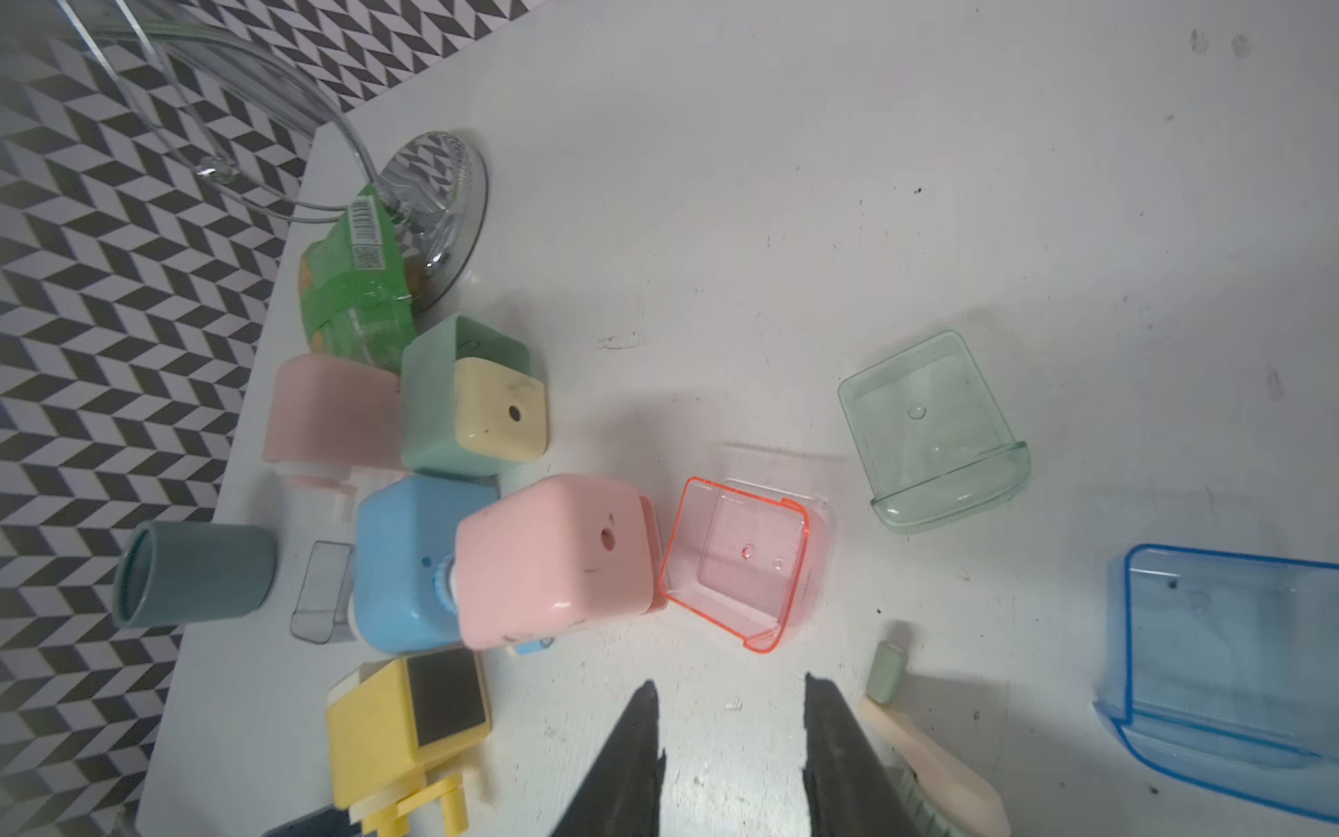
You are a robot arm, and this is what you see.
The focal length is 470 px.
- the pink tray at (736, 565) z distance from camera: 8.5 inches
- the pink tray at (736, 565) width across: 2.8 inches
